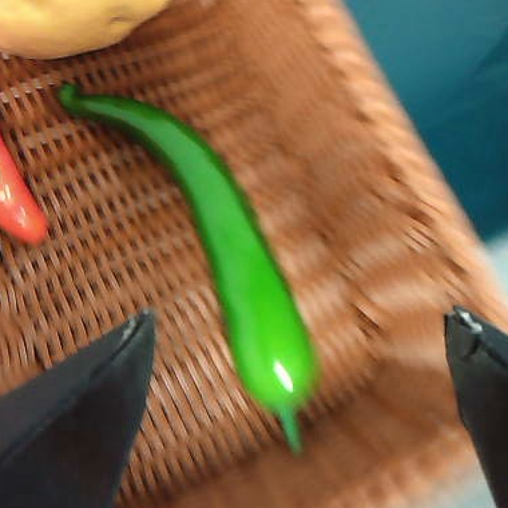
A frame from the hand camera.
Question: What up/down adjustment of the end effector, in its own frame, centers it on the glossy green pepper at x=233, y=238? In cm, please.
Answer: Down: 2.1 centimeters.

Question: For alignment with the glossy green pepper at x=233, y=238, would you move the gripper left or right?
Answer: Left.

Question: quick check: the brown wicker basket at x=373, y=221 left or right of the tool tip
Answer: Right.

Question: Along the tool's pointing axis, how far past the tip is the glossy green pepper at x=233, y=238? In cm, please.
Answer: 9.7 centimeters.

